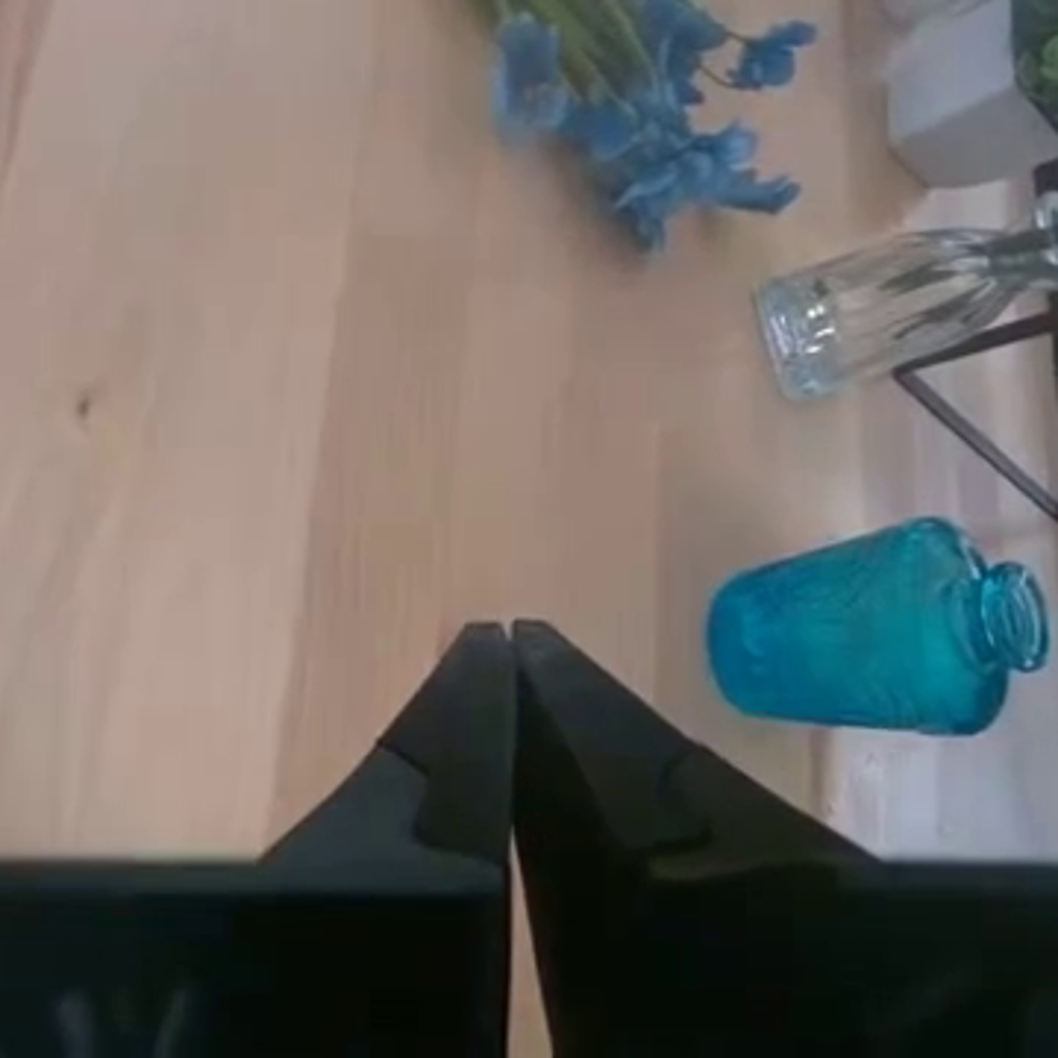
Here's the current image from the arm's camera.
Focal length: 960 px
[request] What's the distance from my viewpoint to the blue vase (centimetres)?
[reply] 30.0 cm
[request] Set the gripper width for the blue vase: how wide is it (centimetres)?
[reply] 6.3 cm
